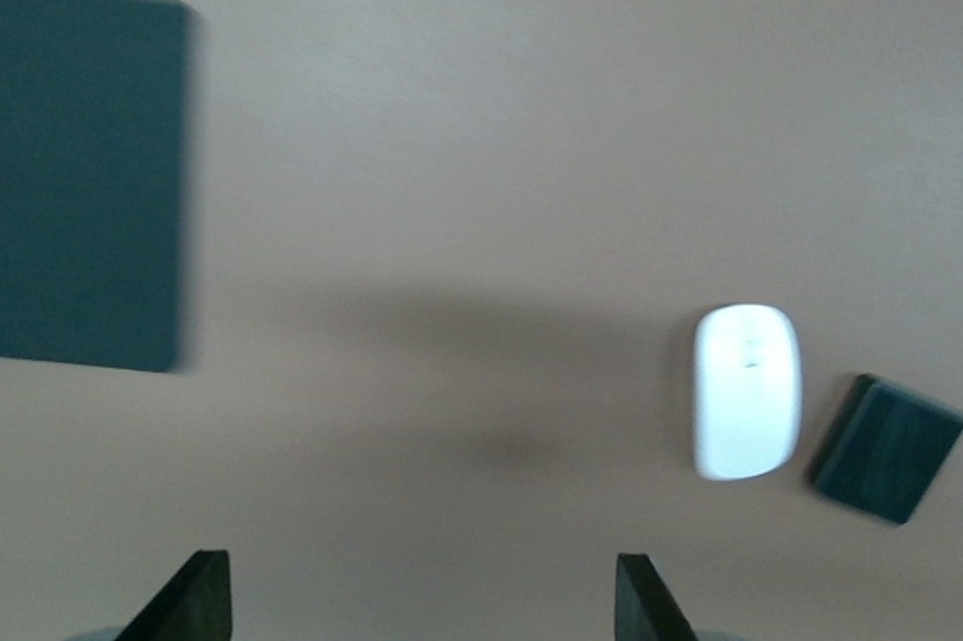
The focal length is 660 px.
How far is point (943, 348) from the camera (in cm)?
41.8
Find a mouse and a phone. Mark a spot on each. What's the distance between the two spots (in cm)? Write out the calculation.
Mouse: at (746, 390), depth: about 38.6 cm
Phone: at (886, 446), depth: about 42.0 cm
Offset in the image plane: about 11.3 cm
Depth offset = 42.0 - 38.6 = 3.4 cm
Distance = sqrt(offset in the image plane^2 + depth offset^2) = sqrt(11.3^2 + 3.4^2) = 11.8 cm
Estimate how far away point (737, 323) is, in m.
0.383
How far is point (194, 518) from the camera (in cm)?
41.3
